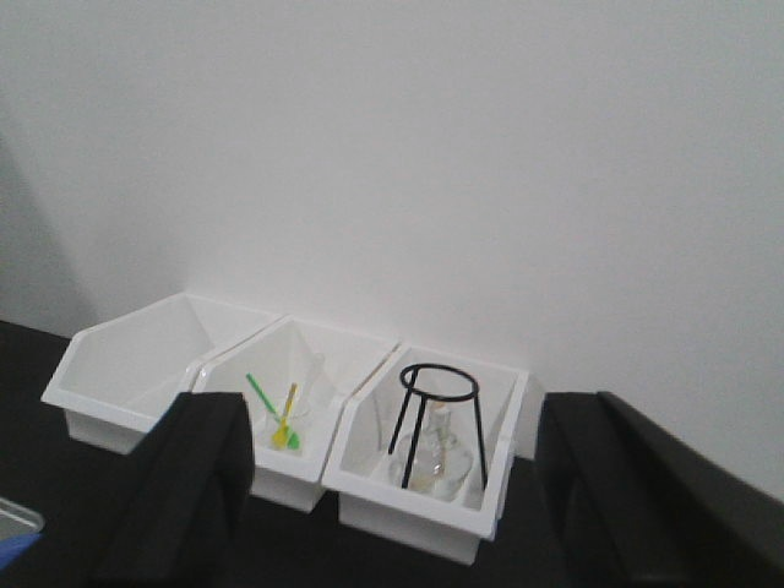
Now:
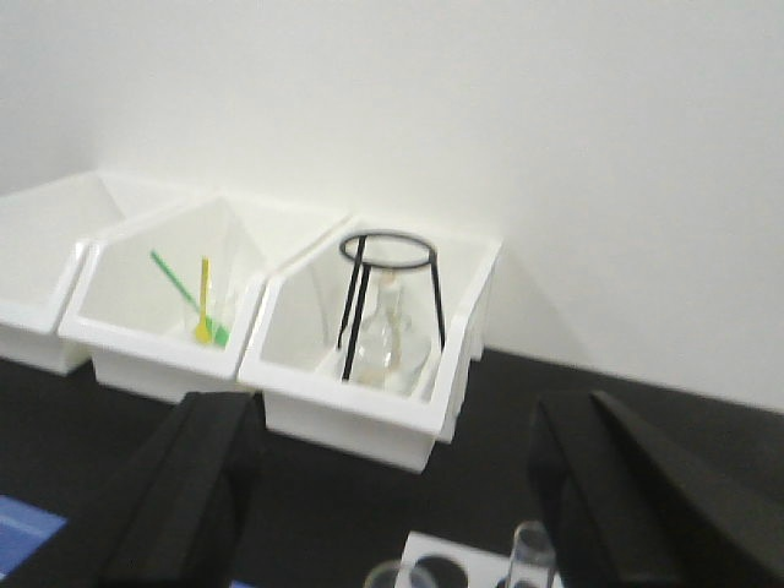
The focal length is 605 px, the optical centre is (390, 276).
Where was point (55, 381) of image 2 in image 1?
hidden
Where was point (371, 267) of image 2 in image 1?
[427, 398]
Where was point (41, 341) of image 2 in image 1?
hidden
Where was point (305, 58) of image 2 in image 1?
[371, 216]
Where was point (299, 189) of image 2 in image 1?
[358, 316]
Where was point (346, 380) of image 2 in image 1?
[406, 487]
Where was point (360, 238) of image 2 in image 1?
[414, 368]
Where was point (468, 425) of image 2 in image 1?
[506, 525]
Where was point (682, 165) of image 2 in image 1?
[675, 317]
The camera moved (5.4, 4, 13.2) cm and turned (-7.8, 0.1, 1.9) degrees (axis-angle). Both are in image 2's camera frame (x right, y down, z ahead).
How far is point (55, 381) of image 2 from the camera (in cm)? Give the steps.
Same point in image 1: hidden, so can't triangulate
Estimated depth ≈ 51.8 cm
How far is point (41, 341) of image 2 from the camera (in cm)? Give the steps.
Same point in image 1: hidden, so can't triangulate
Estimated depth ≈ 51.6 cm
